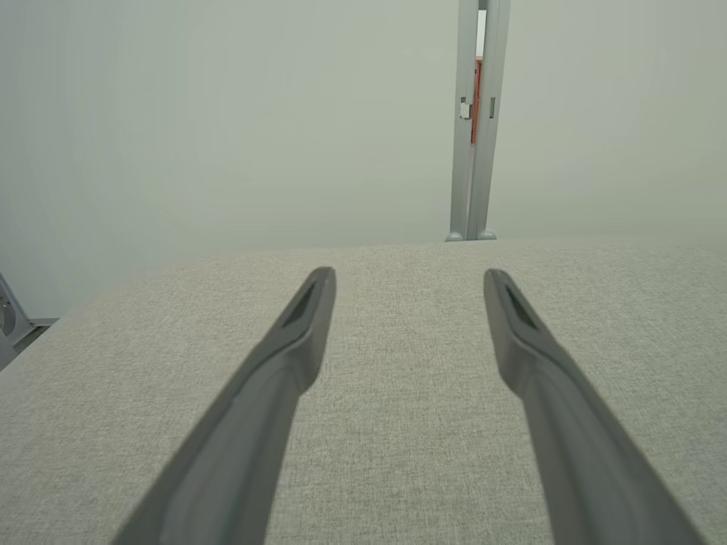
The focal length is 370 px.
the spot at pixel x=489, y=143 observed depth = 65.8cm
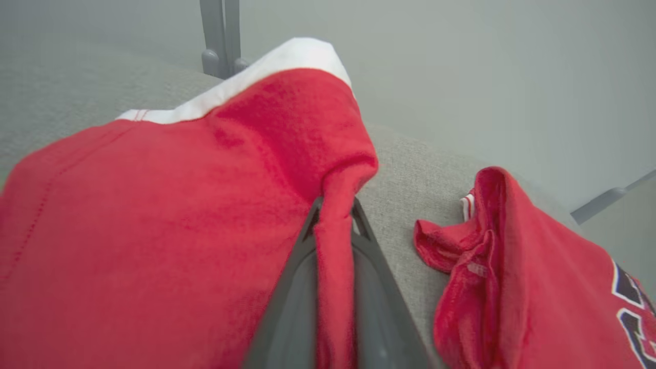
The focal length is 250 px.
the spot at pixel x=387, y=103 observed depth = 54.2cm
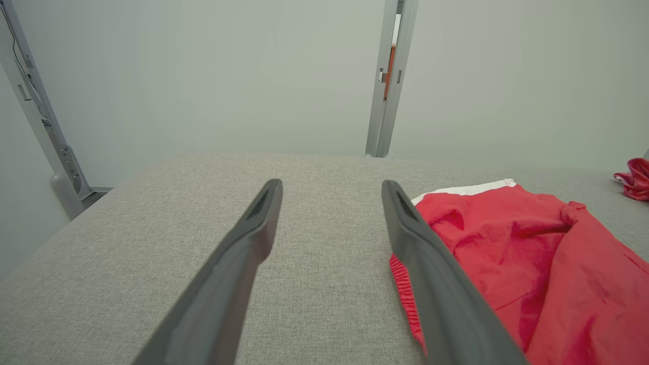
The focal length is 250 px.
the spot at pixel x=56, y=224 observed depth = 59.7cm
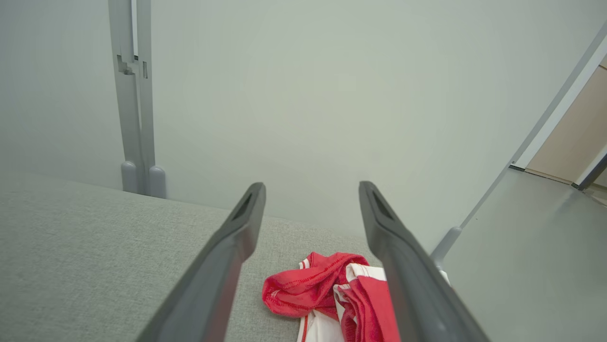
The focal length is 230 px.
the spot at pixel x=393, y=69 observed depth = 52.8cm
